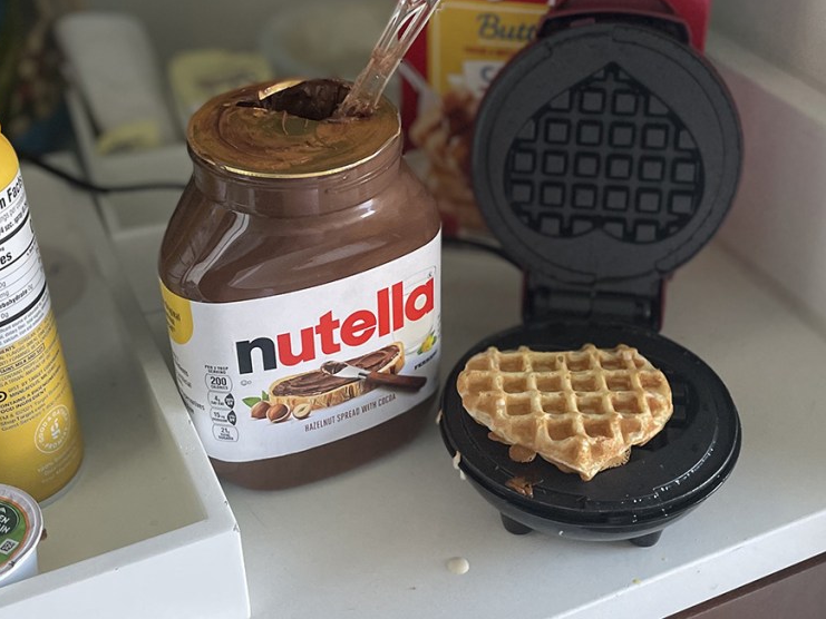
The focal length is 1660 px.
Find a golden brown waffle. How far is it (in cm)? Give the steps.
Pixel: (566, 404)
Opposite edges: (457, 390), (669, 413)
Apparent size = sqrt((669 - 457)**2 + (413 - 390)**2) = 213 px
True size ~ 8.1 cm
Distance = focal length * true size / apparent size = 1660 * 8.1 / 213 = 63.1 cm
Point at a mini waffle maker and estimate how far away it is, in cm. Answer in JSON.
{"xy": [605, 247], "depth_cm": 69.9}
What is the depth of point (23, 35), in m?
0.866
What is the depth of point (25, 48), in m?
0.866
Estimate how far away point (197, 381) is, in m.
0.624
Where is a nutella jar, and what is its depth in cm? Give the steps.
Pixel: (301, 285)
Opposite edges: (294, 84), (308, 480)
Apparent size = sqrt((308 - 294)**2 + (480 - 84)**2) = 396 px
True size ~ 14.7 cm
Distance = focal length * true size / apparent size = 1660 * 14.7 / 396 = 61.6 cm
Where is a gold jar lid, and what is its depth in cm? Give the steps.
Pixel: (288, 130)
Opposite edges: (187, 133), (400, 128)
Apparent size = sqrt((400 - 187)**2 + (133 - 128)**2) = 213 px
True size ~ 7.7 cm
Distance = focal length * true size / apparent size = 1660 * 7.7 / 213 = 60.0 cm
